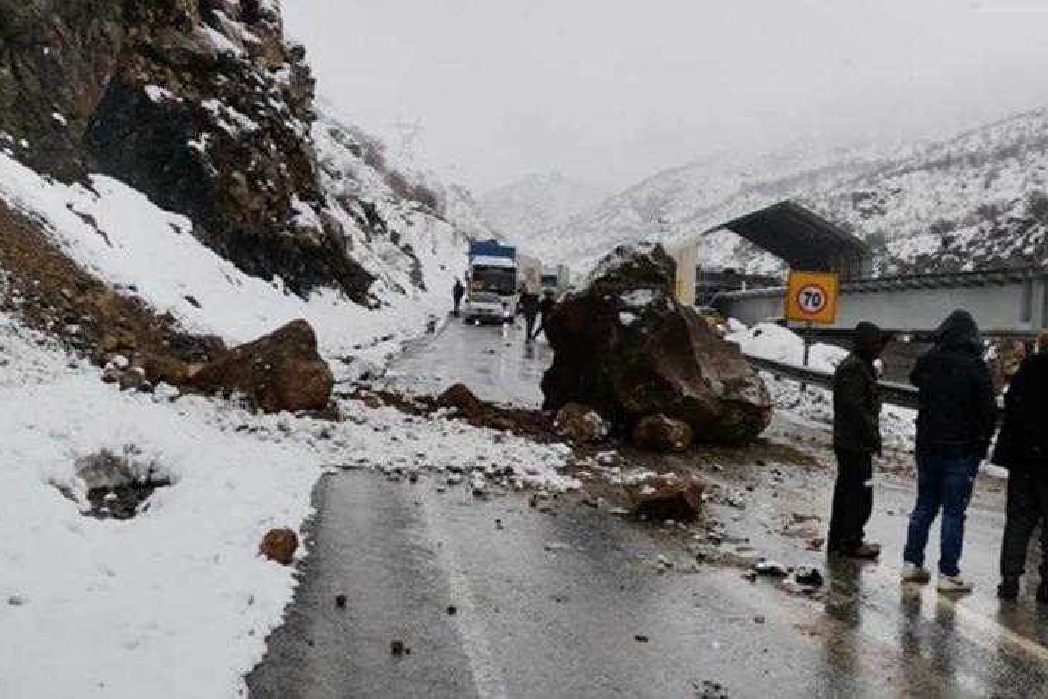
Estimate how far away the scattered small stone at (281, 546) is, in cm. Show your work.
Endpoints: (258, 546), (299, 546)
Real size ≈ 25.7 cm
Size in the image = 299 - 258 = 41 px
Focal length ≈ 1000 px
Distance from the camera = focal length · real size / size in the image = 1000 · 25.7 / 41 = 626.8 cm
